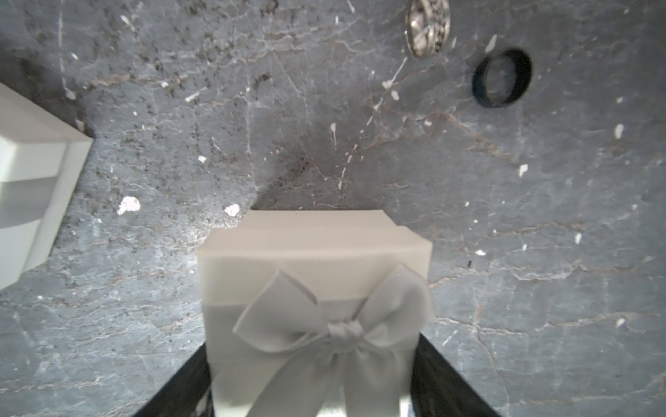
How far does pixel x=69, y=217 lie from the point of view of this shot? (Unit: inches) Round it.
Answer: About 5 in
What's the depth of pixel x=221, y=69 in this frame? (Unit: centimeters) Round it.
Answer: About 11 cm
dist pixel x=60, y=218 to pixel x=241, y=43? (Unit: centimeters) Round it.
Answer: About 12 cm
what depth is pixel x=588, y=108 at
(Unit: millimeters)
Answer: About 119 mm
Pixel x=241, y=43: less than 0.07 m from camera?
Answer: No
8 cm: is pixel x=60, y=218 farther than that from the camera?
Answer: Yes
